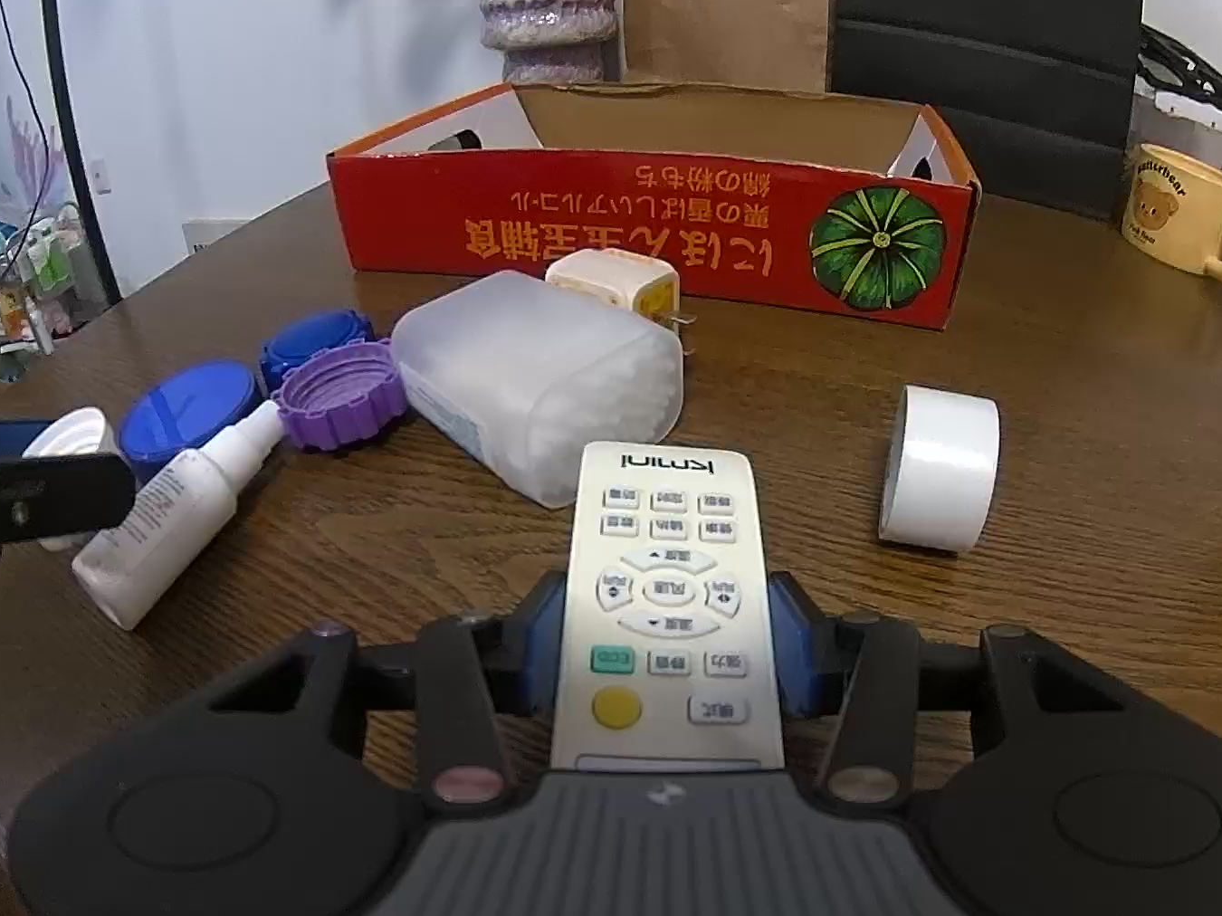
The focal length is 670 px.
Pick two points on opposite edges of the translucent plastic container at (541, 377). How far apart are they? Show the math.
Real span ≈ 8.4 cm
Opposite edges: (434, 425), (679, 336)
Apparent span = √((679 − 434)² + (425 − 336)²) = 261 px
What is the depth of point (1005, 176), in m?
0.47
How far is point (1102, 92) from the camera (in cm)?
40.1
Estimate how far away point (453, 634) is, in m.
0.09
